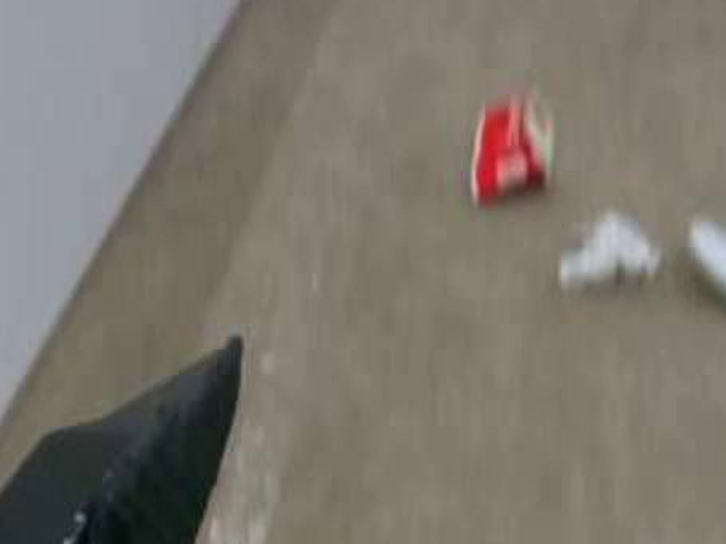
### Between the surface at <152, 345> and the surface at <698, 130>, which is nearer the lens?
Going with the surface at <152, 345>.

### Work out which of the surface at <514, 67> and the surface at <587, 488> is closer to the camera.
That's the surface at <587, 488>.

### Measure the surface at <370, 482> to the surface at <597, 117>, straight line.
~0.567m

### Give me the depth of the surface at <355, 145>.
It's about 1.049m away.

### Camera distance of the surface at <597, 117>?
It's about 1.063m away.

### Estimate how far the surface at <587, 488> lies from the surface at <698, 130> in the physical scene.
Around 0.529m, point to point.

